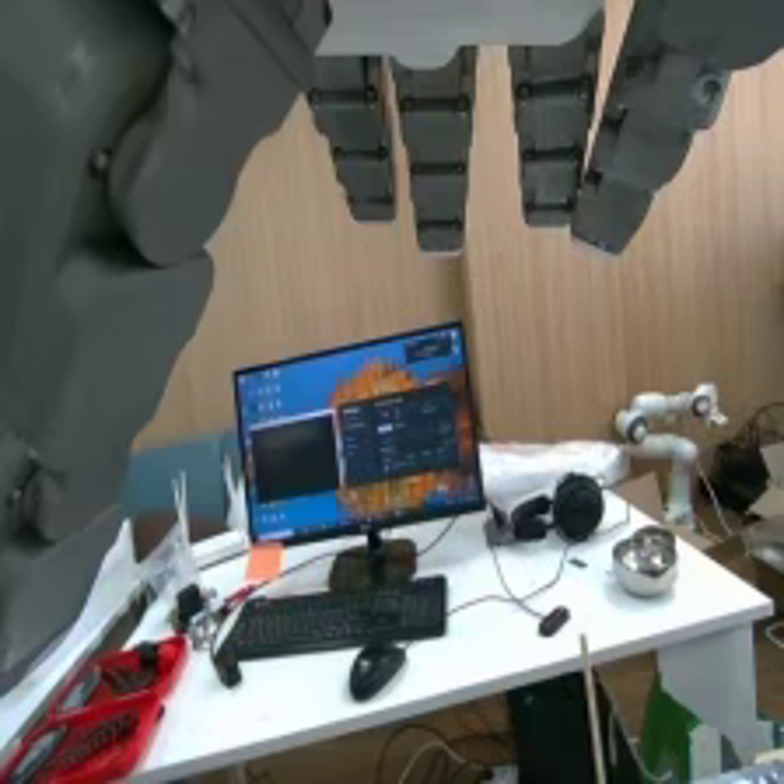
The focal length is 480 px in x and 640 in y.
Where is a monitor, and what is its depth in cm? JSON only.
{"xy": [376, 435], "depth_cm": 110.0}
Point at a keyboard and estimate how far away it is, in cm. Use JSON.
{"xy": [418, 607], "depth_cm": 92.4}
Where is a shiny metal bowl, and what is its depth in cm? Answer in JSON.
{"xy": [645, 561], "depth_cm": 85.6}
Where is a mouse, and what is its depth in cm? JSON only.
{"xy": [372, 666], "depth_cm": 77.0}
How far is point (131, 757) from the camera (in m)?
0.709
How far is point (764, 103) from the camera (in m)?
2.758
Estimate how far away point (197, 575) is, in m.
1.197
